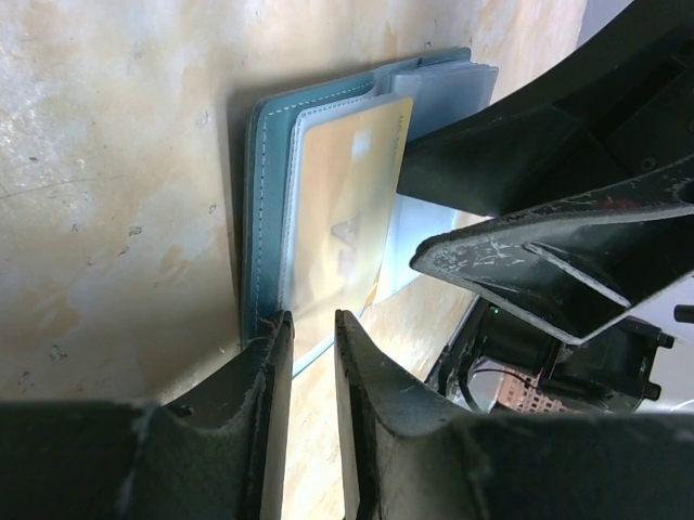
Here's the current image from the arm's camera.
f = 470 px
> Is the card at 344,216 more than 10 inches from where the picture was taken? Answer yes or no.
no
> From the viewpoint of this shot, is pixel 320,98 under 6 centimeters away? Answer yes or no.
no
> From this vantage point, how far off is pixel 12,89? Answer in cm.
6.7
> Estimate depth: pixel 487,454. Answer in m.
0.040
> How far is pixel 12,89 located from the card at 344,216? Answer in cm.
9.9
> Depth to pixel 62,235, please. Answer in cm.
8.1
